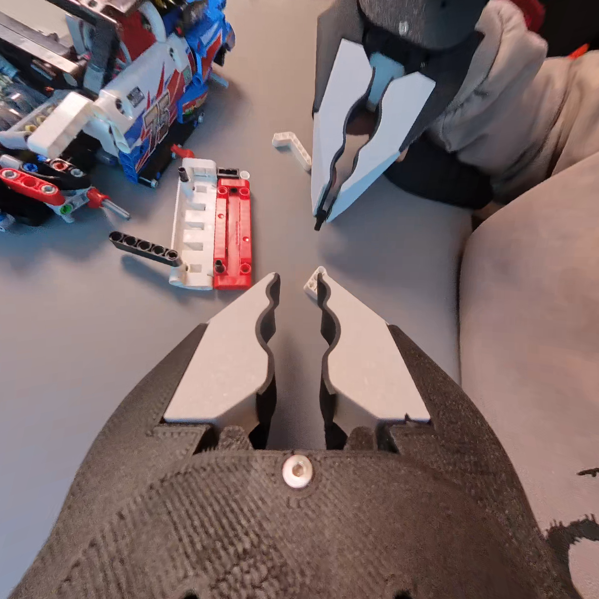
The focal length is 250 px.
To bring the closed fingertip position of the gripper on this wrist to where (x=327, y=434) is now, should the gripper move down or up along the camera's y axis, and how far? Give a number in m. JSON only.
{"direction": "down", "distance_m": 0.099}

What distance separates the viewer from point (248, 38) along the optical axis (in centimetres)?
27.9

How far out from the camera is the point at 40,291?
0.431ft

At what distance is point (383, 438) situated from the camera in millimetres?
63

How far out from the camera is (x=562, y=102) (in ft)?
0.860

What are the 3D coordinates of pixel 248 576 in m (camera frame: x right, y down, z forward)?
(-0.008, 0.042, 0.038)

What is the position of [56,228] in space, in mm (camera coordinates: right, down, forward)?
(-139, -41, 144)

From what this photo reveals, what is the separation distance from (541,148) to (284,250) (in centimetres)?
31.9

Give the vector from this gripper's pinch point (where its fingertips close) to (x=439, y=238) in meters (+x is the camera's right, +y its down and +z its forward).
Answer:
(0.155, -0.053, 0.126)

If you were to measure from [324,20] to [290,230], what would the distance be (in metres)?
0.125

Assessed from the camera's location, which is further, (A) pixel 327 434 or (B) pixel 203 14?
(B) pixel 203 14

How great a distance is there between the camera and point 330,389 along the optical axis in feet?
0.235

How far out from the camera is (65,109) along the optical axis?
0.123m

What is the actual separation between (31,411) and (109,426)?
0.094 meters

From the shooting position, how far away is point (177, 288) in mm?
158

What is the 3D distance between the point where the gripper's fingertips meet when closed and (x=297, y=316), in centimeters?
3.9

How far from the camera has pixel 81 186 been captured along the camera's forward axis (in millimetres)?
137

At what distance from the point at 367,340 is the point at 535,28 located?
1158 mm

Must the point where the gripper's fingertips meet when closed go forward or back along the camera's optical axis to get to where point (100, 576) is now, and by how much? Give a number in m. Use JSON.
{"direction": "back", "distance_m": 0.115}

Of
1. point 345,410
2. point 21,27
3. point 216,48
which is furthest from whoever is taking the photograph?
point 216,48

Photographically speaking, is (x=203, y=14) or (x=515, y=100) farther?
(x=515, y=100)

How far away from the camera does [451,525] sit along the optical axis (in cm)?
4.3

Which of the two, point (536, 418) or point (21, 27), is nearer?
point (21, 27)

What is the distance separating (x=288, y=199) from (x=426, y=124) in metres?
0.110

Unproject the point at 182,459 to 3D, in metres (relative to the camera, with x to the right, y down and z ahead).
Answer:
(-0.026, 0.035, 0.055)

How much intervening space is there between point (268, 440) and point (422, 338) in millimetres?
150

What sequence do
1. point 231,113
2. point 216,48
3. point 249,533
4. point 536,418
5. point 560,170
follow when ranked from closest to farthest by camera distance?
point 249,533
point 536,418
point 216,48
point 231,113
point 560,170
